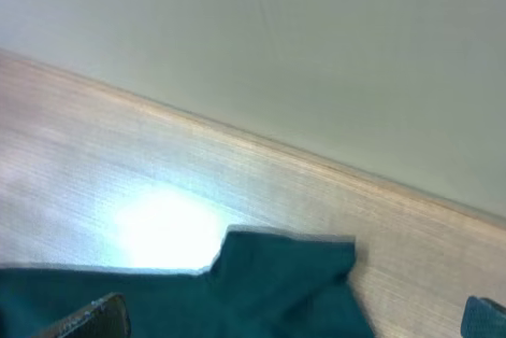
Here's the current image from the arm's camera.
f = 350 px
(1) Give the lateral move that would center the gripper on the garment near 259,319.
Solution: Left 45 millimeters
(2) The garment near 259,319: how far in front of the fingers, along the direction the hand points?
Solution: About 188 millimeters
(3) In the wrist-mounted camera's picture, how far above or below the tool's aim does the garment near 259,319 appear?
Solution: Down 195 millimeters
